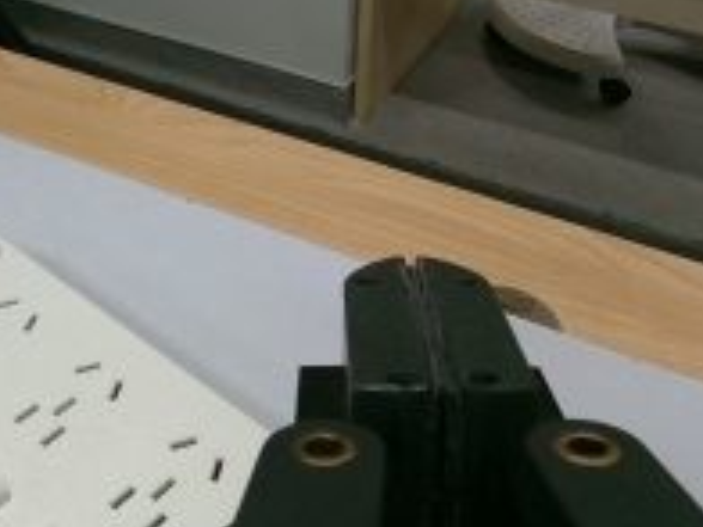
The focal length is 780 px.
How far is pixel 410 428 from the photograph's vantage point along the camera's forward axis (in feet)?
0.258

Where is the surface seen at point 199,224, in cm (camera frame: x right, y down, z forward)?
(-6.7, -1.7, 34.2)

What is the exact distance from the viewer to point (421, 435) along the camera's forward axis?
7.9cm

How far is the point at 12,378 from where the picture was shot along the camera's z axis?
241mm

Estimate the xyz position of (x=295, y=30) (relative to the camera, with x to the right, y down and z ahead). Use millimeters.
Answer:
(-107, -450, 1508)

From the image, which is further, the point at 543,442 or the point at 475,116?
the point at 475,116

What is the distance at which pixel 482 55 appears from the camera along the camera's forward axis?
6.054 feet

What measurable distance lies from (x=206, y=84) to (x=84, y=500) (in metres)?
1.512

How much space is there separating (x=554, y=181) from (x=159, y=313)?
50.16 inches

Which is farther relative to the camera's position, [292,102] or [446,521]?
[292,102]

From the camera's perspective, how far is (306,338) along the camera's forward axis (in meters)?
0.294

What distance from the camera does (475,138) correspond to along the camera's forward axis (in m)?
1.569

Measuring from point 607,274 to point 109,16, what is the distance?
5.109 feet

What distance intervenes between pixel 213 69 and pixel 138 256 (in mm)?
1396

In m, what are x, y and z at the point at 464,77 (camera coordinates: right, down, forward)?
(0.254, -0.419, 1.761)

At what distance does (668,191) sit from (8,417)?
4.707ft

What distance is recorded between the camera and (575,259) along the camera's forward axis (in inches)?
14.58

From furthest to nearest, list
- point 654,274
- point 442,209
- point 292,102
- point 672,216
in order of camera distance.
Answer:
point 292,102
point 672,216
point 442,209
point 654,274

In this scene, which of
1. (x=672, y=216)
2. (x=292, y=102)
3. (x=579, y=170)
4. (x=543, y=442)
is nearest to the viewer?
(x=543, y=442)

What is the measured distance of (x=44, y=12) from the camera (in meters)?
1.741

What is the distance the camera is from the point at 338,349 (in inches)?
11.44

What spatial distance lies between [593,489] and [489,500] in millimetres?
16

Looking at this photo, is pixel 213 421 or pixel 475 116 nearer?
pixel 213 421
